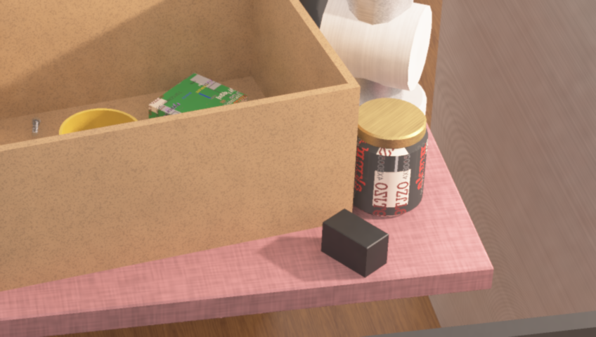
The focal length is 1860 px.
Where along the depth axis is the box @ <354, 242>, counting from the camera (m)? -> 1.88
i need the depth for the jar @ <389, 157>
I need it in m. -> 1.93
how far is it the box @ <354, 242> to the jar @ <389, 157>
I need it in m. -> 0.10
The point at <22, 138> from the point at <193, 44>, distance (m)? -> 0.23
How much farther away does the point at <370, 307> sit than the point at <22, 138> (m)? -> 1.24
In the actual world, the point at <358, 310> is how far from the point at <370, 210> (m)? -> 1.35
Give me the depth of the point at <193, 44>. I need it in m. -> 2.13
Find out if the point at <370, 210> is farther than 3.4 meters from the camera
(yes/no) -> No.
